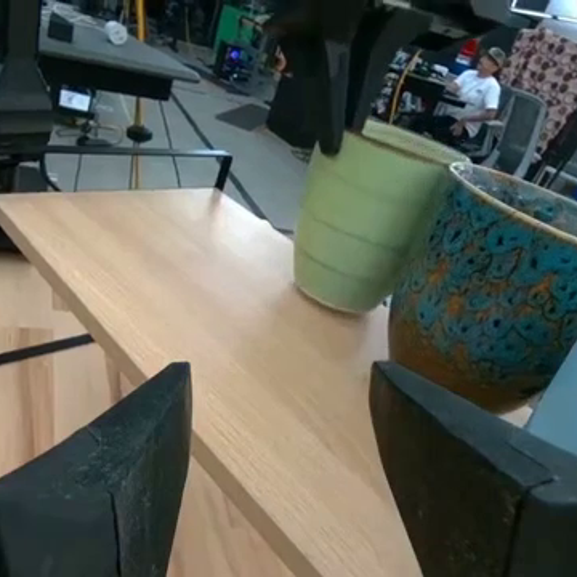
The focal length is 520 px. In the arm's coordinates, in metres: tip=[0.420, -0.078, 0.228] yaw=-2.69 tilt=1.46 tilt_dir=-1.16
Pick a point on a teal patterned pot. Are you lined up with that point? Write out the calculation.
Teal patterned pot: at (513, 281)
Going straight down, the gripper lands: below the picture
Offset right in the picture: about 0.105 m
Offset up in the picture: about 0.099 m
Picture right, in the arm's axes = (cos(yaw), sin(yaw)) = (cos(-2.69), sin(-2.69)) = (-0.900, -0.436)
Picture up, in the arm's axes = (-sin(yaw), cos(yaw)) = (0.436, -0.900)
Move = offset right * picture right + offset up * picture up = 0.105 * (-0.900, -0.436) + 0.099 * (0.436, -0.900) = (-0.051, -0.135) m
New position = tip + move = (0.420, -0.078) + (-0.051, -0.135) = (0.369, -0.213) m
Distance to move = sqrt((-0.051)^2 + (-0.135)^2) = 0.144 m
Lined up (within 0.02 m)? 0.144 >= 0.02, so no
